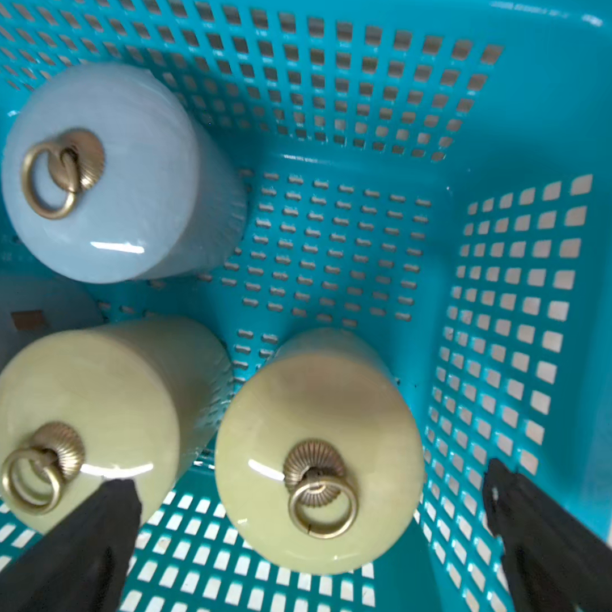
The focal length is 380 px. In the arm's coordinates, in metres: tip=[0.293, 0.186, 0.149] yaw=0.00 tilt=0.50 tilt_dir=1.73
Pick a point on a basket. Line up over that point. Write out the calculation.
Basket: at (440, 108)
Spot straight below the gripper: (319, 449)
Gap right in the image ~ 0.051 m
Gap up in the image ~ 0.130 m
Image right, in the arm's axes = (cos(yaw), sin(yaw)) = (cos(0.00), sin(0.00)) = (1.000, 0.000)
Image up, in the arm's axes = (-sin(yaw), cos(yaw)) = (0.000, 1.000)
Move = gap right * image right + gap up * image up = 0.051 * (1.000, 0.000) + 0.130 * (0.000, 1.000) = (0.051, 0.130) m
New position = tip + move = (0.293, 0.186) + (0.051, 0.130) = (0.344, 0.316) m
Length of the move = sqrt(0.051**2 + 0.130**2) = 0.140 m
Already lined up (within 0.02 m)? 0.140 >= 0.02, so no
